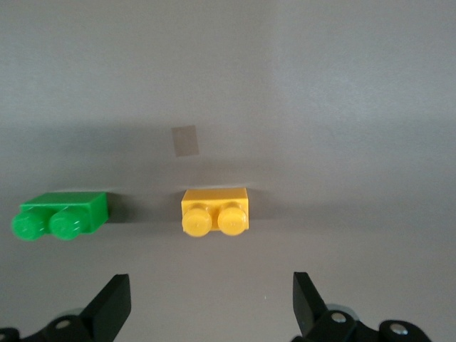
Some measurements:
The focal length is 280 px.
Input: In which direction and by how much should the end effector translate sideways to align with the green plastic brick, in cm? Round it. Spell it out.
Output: thirteen centimetres left
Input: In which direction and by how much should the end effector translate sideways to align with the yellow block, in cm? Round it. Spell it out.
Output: one centimetre left
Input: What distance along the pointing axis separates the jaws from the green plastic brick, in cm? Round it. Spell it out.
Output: eight centimetres
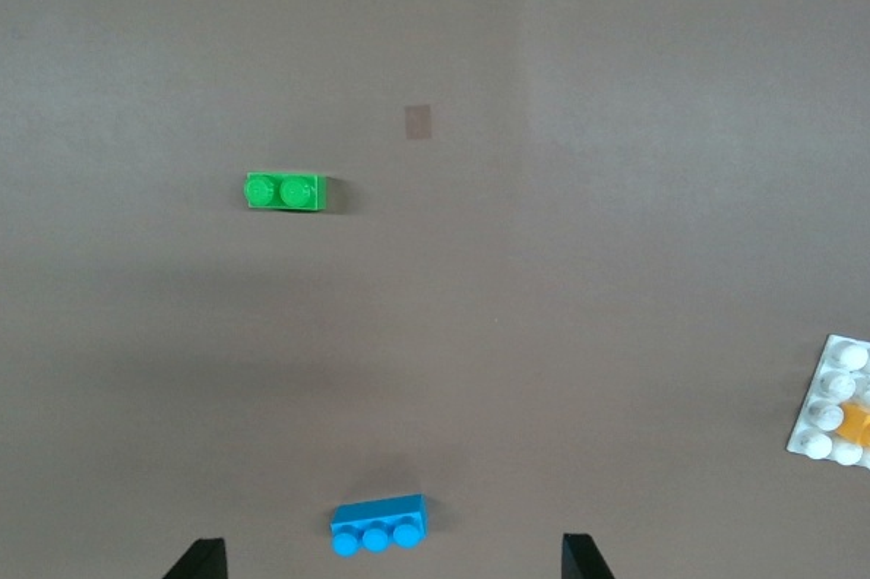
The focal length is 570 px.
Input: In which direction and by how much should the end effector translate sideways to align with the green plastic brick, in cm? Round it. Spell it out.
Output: thirteen centimetres left
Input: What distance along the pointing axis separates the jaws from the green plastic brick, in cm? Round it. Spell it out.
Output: thirty-four centimetres
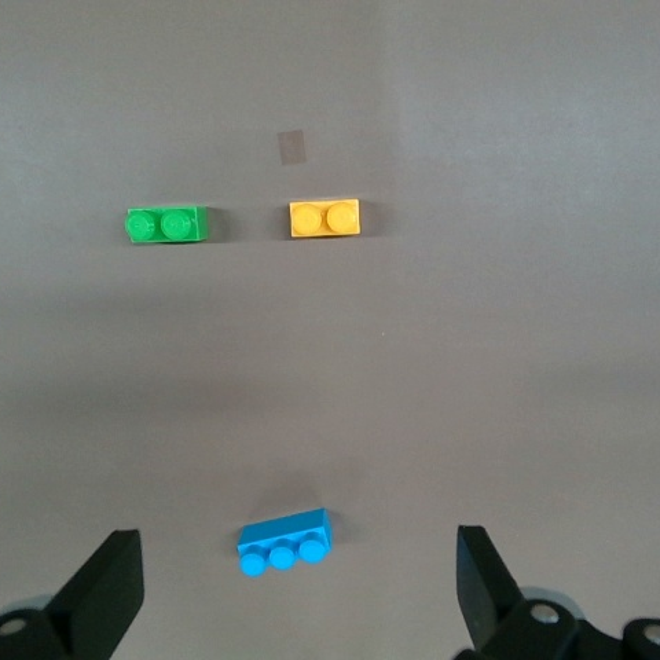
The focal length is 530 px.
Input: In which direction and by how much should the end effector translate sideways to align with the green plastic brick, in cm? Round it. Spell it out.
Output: fourteen centimetres left
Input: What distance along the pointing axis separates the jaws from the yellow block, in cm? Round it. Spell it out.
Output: thirty-two centimetres
